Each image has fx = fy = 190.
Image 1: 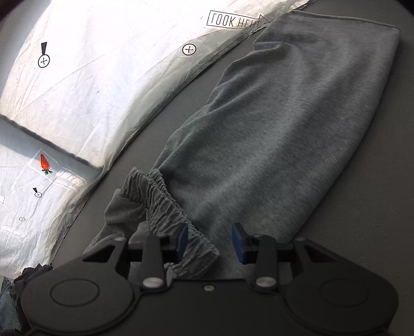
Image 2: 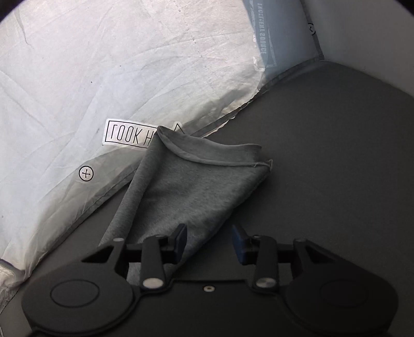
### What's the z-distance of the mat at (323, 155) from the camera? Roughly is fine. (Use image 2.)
188 millimetres.

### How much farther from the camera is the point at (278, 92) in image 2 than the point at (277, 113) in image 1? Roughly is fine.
77 millimetres.

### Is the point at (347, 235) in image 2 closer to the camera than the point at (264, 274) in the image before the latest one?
No.

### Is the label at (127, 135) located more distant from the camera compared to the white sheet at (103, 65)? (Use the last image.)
Yes.

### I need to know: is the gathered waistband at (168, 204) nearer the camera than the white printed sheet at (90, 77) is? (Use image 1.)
Yes.

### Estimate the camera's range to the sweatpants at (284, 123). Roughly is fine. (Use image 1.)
189 millimetres.

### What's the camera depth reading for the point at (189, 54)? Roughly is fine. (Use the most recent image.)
231 millimetres.

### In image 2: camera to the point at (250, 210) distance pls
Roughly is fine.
185 millimetres.

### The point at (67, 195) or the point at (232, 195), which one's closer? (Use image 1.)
The point at (232, 195).

